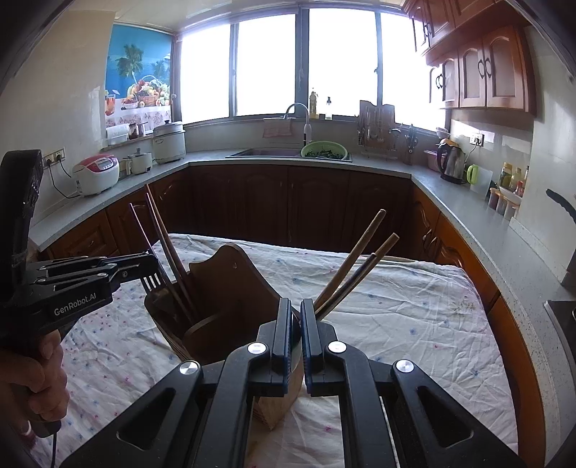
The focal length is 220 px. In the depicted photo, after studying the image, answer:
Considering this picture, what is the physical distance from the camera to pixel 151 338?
0.906ft

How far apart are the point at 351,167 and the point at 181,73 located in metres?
2.128

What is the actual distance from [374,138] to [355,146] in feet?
0.655

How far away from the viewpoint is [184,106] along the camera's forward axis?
1.816m

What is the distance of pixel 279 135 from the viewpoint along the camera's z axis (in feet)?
5.380

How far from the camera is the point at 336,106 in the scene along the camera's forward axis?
1.579 meters

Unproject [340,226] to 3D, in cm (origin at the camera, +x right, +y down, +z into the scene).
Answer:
(29.2, -12.5, 134.8)

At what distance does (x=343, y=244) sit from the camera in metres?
1.403

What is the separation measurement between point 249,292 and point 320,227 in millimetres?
1241

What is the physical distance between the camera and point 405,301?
356 mm

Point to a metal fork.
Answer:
[151,282]

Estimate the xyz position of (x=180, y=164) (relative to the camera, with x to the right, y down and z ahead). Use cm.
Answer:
(-75.4, -55.7, 128.8)

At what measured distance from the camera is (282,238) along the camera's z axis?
4.906ft

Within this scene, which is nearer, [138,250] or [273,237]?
[138,250]

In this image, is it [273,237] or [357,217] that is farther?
[273,237]

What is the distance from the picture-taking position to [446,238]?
25.50 inches

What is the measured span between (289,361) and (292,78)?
2106mm

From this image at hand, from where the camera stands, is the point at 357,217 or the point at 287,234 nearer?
the point at 357,217
